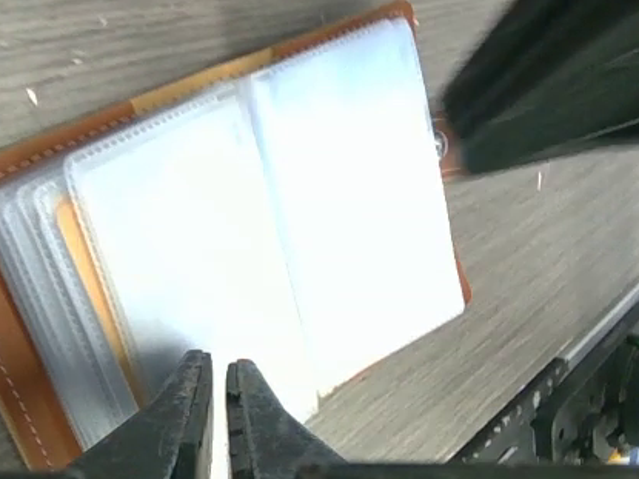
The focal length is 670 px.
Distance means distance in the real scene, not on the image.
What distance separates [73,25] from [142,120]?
0.026 meters

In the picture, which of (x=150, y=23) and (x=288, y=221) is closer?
(x=150, y=23)

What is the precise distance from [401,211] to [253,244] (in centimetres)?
5.8

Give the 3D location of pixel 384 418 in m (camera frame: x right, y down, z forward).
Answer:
(0.023, 0.065, 0.242)

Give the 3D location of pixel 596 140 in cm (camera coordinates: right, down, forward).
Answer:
(5.4, -1.9, 14.2)

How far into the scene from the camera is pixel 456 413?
0.284m

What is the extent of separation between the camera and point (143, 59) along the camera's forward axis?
6.08 inches

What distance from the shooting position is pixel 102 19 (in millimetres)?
145

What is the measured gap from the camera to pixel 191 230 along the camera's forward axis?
145mm

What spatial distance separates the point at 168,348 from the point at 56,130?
0.173 feet

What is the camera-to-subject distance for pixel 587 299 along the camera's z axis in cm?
38.8

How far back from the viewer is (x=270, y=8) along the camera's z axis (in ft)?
0.606

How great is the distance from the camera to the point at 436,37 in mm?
250

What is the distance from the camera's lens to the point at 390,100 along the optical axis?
197 mm

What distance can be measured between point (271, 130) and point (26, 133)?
0.061 m

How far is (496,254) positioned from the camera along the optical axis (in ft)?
0.981

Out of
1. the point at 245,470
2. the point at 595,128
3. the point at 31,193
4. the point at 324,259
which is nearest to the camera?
the point at 245,470

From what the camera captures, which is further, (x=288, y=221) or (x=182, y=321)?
(x=288, y=221)

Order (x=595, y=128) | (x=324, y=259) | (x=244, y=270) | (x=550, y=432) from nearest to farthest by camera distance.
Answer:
(x=595, y=128)
(x=244, y=270)
(x=324, y=259)
(x=550, y=432)

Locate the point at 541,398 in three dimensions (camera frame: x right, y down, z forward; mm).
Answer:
(111, 81, 350)

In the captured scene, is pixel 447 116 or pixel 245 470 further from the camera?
pixel 447 116

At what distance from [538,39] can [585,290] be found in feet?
0.925

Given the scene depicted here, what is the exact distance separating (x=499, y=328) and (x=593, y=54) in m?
0.202
